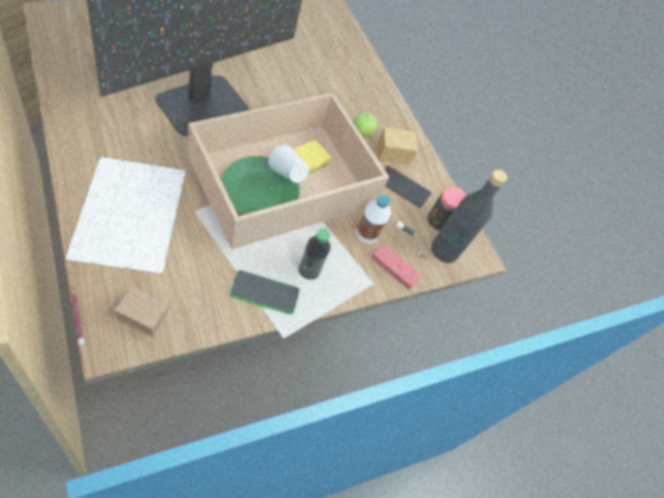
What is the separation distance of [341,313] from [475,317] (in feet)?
3.528

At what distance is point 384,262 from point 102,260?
65.0 centimetres

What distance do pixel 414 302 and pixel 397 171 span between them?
0.786m

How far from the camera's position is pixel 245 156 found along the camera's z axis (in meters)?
1.492

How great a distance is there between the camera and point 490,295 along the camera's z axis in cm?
232.8

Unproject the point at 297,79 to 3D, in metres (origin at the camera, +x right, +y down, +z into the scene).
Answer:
(-0.103, -0.504, 1.695)

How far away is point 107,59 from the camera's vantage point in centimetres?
123.2

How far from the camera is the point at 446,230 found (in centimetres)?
138.8

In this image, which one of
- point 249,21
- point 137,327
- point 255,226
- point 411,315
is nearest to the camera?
point 137,327

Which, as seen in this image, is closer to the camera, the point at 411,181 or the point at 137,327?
the point at 137,327

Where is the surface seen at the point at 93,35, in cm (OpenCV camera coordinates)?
(-49.9, -44.9, 116.3)

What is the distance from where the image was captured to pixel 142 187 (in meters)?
1.373

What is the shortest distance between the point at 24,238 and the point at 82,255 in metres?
0.169

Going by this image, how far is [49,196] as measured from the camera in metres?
2.108

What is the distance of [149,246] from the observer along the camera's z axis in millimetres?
1293

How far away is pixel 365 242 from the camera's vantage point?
1.435 metres

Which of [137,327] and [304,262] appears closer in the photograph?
[137,327]
